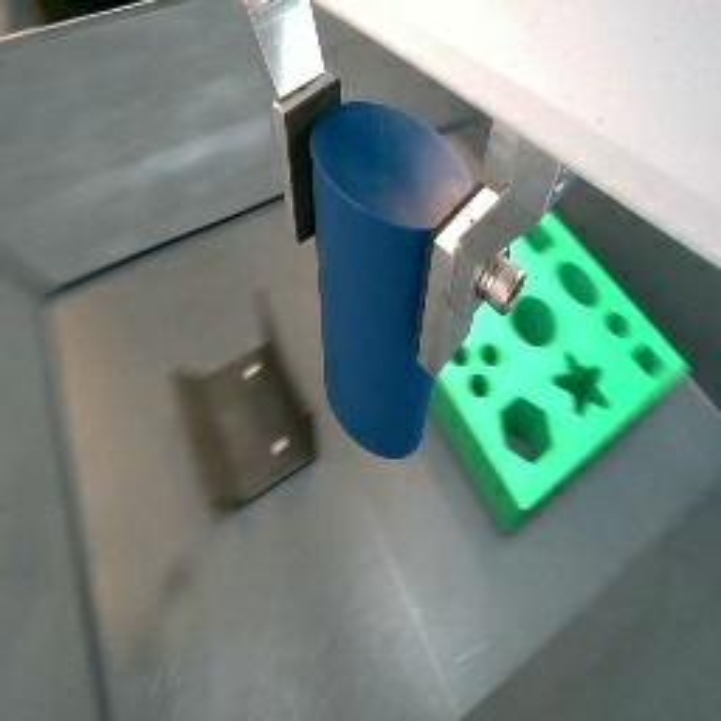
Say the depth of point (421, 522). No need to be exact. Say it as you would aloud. Forty-two centimetres.
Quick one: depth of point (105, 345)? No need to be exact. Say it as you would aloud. Fifty centimetres.
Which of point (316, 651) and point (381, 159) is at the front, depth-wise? Point (381, 159).
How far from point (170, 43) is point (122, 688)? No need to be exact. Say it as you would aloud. Fifty-four centimetres.
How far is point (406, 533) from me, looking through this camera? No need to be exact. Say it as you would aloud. Forty-one centimetres.
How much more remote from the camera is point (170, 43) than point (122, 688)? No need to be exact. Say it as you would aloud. Twenty centimetres.
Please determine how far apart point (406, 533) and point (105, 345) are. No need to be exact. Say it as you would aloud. Thirty-seven centimetres.
